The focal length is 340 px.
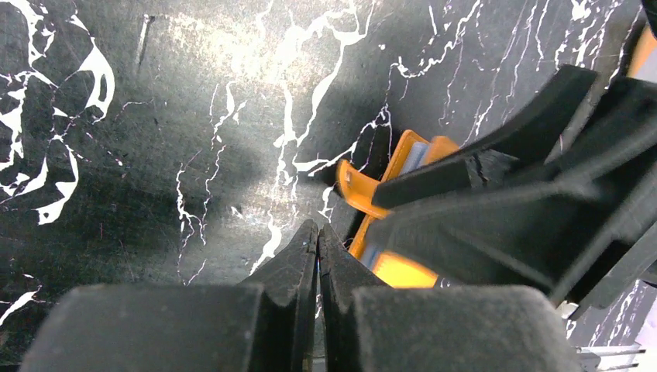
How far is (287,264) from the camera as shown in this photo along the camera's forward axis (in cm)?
9.3

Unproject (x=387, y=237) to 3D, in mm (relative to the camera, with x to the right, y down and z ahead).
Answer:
(31, 23, 160)

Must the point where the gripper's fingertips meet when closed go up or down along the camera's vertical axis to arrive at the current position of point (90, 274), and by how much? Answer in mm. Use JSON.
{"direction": "down", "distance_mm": 23}

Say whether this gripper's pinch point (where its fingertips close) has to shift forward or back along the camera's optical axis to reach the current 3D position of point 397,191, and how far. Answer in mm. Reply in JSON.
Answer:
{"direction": "forward", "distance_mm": 39}

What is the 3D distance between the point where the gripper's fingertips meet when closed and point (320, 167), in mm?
58

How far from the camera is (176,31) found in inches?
5.78

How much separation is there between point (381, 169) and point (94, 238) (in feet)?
0.535

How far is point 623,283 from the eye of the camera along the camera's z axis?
0.130 meters

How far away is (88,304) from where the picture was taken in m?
0.032

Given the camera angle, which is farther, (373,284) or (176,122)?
(176,122)

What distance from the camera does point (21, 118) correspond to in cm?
13.1

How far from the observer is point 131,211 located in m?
0.158

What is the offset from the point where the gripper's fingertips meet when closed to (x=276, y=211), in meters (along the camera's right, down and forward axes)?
(-0.024, -0.005, 0.044)

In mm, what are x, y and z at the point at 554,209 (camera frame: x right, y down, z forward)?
(93, 8, 133)

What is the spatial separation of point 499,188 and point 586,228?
0.033m

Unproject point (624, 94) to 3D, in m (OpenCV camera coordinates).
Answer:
(0.114, -0.036, 0.125)

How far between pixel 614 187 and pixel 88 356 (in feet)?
0.504

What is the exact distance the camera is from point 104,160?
5.81 inches

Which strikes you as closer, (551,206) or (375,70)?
(551,206)

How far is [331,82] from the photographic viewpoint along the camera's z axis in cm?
18.7

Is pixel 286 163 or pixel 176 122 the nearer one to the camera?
pixel 176 122

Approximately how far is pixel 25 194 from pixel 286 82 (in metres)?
0.126

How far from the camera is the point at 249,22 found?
0.160m

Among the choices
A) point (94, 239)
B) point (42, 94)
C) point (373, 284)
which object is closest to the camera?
point (373, 284)

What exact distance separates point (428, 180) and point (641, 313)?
0.635 m

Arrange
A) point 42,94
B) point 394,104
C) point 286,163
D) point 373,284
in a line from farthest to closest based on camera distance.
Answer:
point 394,104, point 286,163, point 42,94, point 373,284

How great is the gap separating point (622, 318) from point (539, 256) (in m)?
0.561
